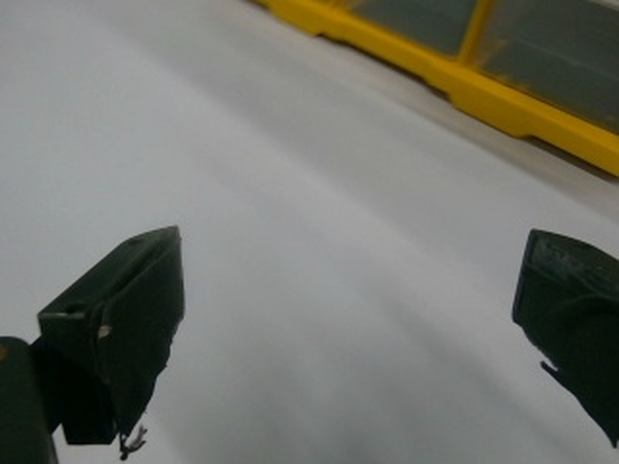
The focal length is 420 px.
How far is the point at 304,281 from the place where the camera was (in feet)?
0.695

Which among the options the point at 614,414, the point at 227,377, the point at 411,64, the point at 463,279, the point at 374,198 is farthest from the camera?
the point at 411,64

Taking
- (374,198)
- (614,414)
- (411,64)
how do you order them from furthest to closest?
(411,64) → (374,198) → (614,414)

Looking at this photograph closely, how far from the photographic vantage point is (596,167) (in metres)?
0.278

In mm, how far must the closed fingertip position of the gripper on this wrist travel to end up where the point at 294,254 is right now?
110

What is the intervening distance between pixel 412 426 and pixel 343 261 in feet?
0.276

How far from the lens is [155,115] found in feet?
0.944

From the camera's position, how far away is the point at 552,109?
275mm

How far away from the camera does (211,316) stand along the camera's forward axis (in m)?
0.197

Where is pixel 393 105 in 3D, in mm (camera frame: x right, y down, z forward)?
(62, -93, 308)

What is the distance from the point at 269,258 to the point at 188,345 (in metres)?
0.059

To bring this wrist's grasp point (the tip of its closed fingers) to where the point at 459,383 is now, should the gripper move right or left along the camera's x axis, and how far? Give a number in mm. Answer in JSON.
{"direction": "right", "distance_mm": 57}

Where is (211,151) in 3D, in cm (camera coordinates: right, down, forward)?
(-6.2, -5.1, 26.8)

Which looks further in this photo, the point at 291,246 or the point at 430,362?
the point at 291,246

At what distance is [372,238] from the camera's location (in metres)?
0.231

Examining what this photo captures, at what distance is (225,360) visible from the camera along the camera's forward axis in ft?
0.606

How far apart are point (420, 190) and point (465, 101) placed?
0.095 meters

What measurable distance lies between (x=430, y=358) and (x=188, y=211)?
14.8 cm

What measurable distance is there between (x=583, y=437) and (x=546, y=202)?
0.136m

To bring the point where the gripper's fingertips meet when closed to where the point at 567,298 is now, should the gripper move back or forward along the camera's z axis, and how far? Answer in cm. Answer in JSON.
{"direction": "back", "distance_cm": 3.3}

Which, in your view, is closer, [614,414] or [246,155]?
[614,414]

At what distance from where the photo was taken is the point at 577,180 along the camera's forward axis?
0.268 m

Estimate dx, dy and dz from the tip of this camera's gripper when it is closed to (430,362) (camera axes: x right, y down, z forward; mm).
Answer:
(46, 52, 76)

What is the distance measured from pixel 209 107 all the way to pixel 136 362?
0.251 metres

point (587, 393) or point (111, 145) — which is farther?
point (111, 145)

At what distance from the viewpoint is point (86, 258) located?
213mm

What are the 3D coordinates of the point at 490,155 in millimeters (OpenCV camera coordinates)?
(120, -51, 279)
